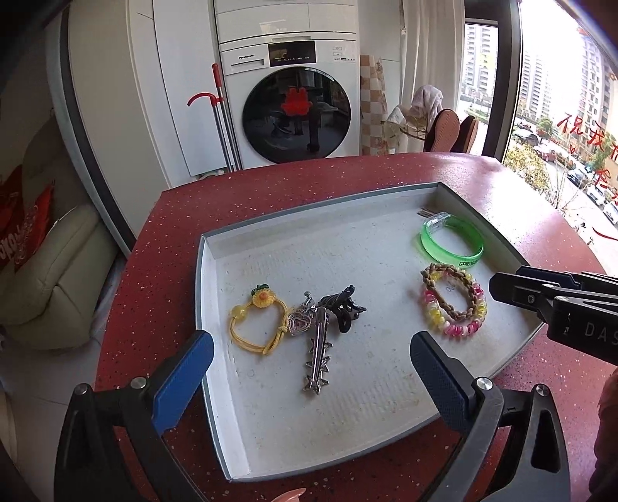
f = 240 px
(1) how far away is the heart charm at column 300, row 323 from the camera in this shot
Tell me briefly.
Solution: Close to 18.0 centimetres.
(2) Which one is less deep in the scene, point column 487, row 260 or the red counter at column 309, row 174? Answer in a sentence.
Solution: Point column 487, row 260 sits closer.
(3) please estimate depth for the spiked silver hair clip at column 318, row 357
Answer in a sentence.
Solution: It's 15.8 centimetres away.
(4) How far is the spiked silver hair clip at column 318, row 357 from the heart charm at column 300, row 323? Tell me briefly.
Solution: About 3.3 centimetres.
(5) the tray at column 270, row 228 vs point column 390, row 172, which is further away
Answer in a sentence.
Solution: The farther one is point column 390, row 172.
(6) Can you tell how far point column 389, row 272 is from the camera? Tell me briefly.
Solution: Roughly 21.2 centimetres from the viewpoint.
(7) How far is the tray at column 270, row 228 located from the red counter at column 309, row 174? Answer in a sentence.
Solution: The distance is about 16.8 centimetres.
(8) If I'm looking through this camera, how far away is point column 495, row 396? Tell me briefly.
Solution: Approximately 5.3 centimetres.
